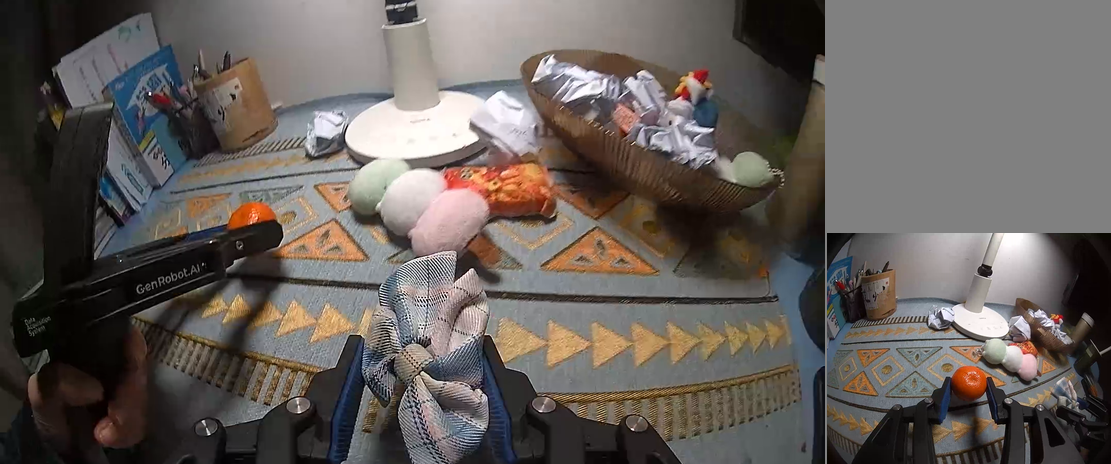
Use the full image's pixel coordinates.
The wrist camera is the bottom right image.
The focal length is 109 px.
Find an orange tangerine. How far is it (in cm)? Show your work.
Position in the image: (969, 383)
Endpoints: (968, 365), (968, 401)
Size in the image = 401 - 365 = 36 px
Physical size: about 3.6 cm
Distance = focal length * physical size / size in the image = 109 * 3.6 / 36 = 10.9 cm
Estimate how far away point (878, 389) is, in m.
0.111
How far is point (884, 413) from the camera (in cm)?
9.3
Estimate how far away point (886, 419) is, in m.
0.048
